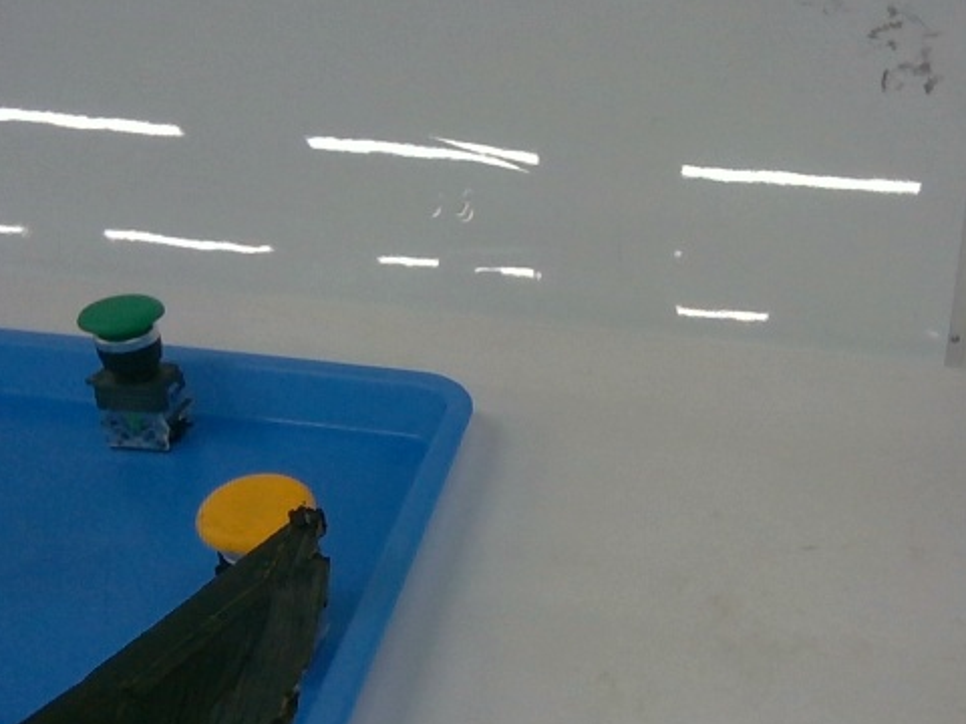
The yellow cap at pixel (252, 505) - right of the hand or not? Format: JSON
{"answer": false}
